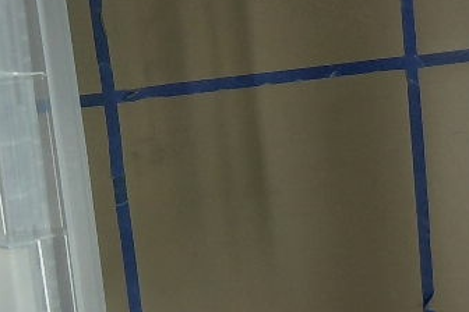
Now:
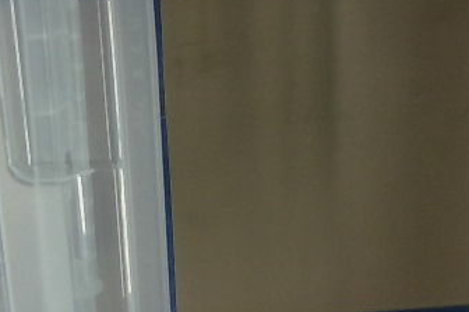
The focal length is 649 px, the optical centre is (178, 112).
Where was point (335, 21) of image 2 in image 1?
[259, 116]
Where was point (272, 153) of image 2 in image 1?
[218, 226]
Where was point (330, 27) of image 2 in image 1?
[255, 120]
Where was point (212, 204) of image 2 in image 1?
[172, 272]
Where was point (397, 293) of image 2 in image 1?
out of view
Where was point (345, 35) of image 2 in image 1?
[268, 126]
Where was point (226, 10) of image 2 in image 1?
[171, 112]
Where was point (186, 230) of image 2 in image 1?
[151, 296]
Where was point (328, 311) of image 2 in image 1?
out of view
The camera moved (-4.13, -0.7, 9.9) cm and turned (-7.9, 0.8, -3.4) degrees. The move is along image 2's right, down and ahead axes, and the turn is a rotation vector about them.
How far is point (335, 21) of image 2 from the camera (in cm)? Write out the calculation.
Match in image 1: (259, 116)
Lens distortion: small
With the camera's turn undone = (259, 116) rotated by (7.9, -0.8, 3.4) degrees = (253, 31)
Disparity in x = 253 - 335 = -82 px
Pixels from centre = 253 - 178 = 75 px
Depth = (focal length × move right - pixels from centre × move ahead) / disparity = (649 × (-4.13) - 75 × 9.9) / (-82) = (-2680.37 - 742.5) / (-82) = -3422.87 / (-82) = 41.7 cm
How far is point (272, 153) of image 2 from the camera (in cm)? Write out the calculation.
Match in image 1: (218, 226)
Lens distortion: small
With the camera's turn undone = (218, 226) rotated by (7.9, -0.8, 3.4) degrees = (204, 137)
Disparity in x = 204 - 272 = -68 px
Pixels from centre = 204 - 178 = 26 px
Depth = (focal length × move right - pixels from centre × move ahead) / disparity = (649 × (-4.13) - 26 × 9.9) / (-68) = (-2680.37 - 257.4) / (-68) = -2937.77 / (-68) = 43.2 cm
